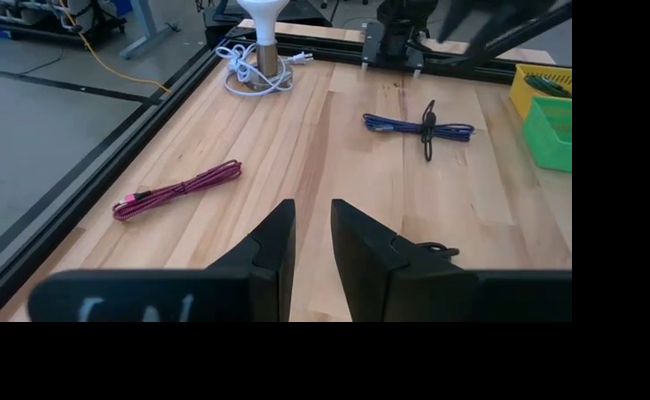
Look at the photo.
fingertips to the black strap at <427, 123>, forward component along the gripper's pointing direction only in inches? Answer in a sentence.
The black strap at <427, 123> lies ahead of the gripper tips, along the gripper axis, by 14.4 in.
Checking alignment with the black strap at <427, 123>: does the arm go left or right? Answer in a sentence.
To grasp the black strap at <427, 123>, the jaws have to slide right.
